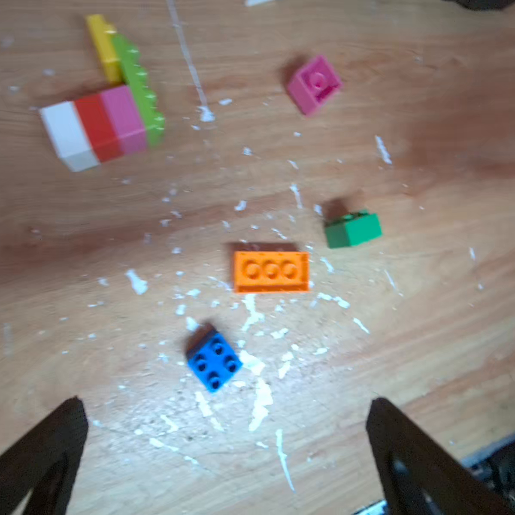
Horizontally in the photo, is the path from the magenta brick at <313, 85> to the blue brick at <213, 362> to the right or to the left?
left

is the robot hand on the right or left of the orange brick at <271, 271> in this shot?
left

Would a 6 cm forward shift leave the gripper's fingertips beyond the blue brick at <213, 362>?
no

